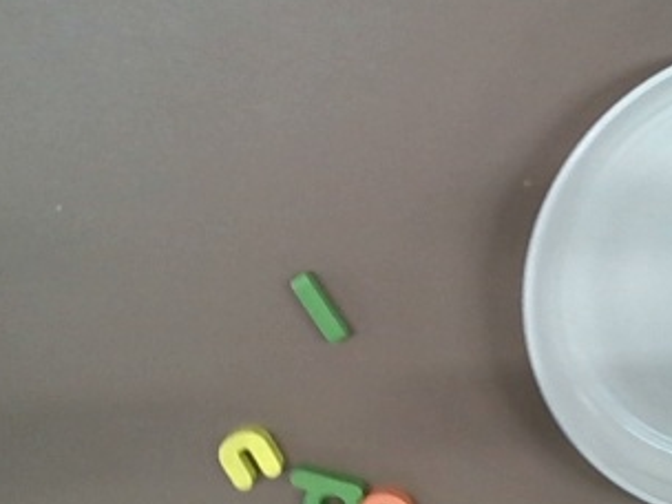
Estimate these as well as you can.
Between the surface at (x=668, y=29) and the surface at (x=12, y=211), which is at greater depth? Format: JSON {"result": "surface at (x=12, y=211)"}
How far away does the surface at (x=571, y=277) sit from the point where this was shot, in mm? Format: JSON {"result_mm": 337}
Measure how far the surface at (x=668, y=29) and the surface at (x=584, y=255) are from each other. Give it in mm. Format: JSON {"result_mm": 95}
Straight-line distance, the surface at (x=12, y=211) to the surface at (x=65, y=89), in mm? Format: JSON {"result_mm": 57}
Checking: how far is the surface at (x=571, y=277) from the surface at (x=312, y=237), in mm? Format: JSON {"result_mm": 108}
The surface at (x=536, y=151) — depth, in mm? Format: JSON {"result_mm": 339}
